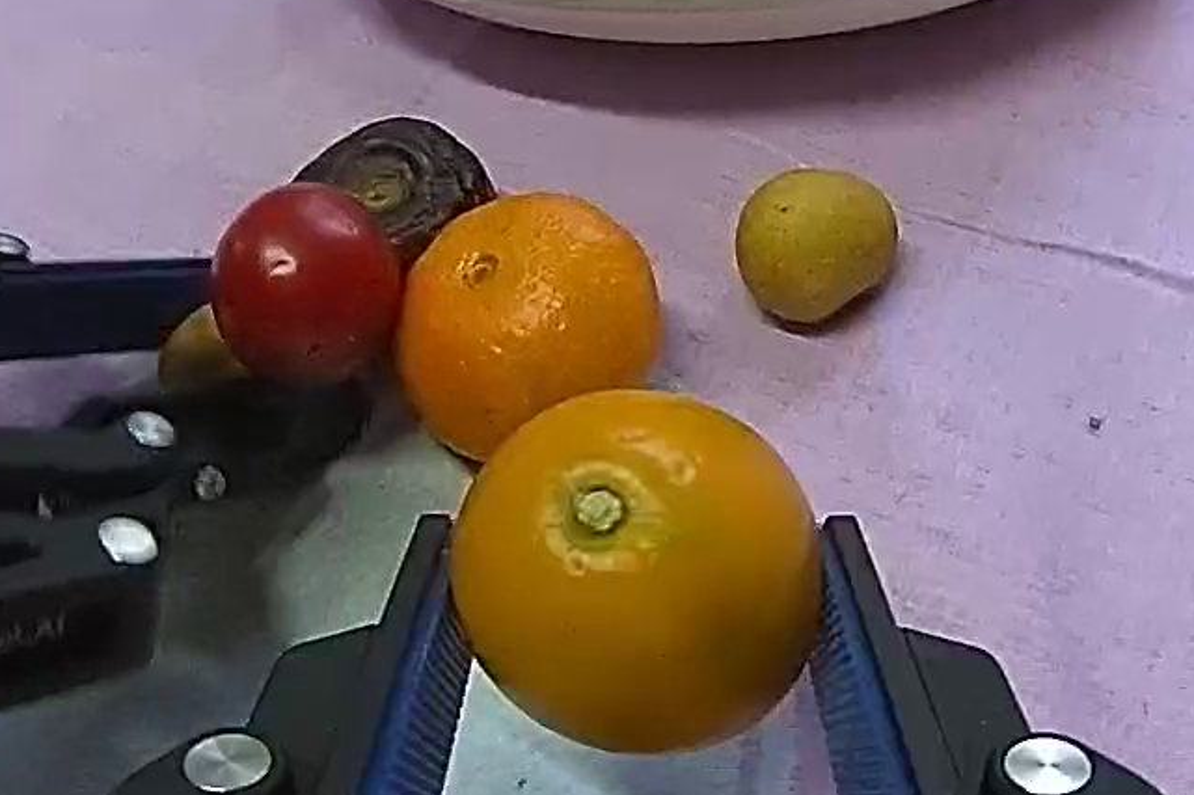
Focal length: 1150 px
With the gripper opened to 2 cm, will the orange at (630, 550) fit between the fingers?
No
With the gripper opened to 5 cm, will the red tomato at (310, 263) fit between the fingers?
Yes
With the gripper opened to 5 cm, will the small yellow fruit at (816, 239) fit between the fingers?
Yes
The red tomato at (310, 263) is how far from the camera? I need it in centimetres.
The red tomato at (310, 263) sits about 16.4 cm away.
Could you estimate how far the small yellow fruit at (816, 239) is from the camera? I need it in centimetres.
I'd estimate 18.7 cm.
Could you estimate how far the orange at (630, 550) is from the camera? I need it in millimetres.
The orange at (630, 550) sits about 102 mm away.
